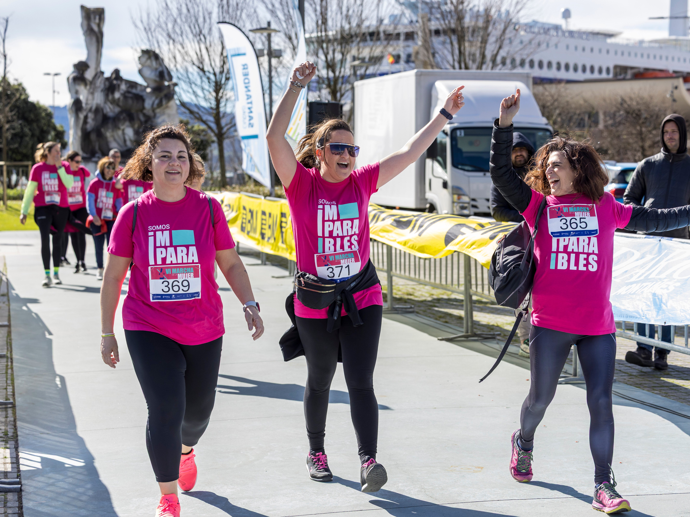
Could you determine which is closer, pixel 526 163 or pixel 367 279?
pixel 367 279

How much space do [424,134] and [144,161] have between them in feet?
4.71

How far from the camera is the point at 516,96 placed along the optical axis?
3.70 m

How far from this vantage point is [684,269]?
17.3 ft

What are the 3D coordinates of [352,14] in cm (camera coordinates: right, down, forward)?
(29, -970, 3155)

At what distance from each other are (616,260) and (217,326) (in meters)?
3.48

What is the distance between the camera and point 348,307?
3775mm

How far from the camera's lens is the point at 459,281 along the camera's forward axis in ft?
29.8

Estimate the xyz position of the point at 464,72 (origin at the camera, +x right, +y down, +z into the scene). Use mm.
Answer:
(2597, -4054, 17314)

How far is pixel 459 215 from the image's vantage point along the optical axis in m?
14.8

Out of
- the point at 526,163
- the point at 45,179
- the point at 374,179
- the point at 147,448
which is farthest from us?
the point at 45,179

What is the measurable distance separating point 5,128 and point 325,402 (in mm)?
36954

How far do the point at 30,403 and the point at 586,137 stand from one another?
4160mm

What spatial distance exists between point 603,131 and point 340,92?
3157 centimetres

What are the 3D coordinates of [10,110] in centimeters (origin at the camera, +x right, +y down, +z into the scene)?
(-1884, -836, 4489)

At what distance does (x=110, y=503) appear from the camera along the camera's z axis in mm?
3831

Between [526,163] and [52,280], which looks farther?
[52,280]

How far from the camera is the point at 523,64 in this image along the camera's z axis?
144 feet

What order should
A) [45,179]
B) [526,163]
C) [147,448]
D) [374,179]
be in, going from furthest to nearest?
[45,179] > [526,163] > [374,179] > [147,448]

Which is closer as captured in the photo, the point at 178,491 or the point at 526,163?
the point at 178,491

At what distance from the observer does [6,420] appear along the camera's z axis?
17.4 feet

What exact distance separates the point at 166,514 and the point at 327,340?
1094 mm

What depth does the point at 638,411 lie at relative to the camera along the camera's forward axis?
5.36 meters
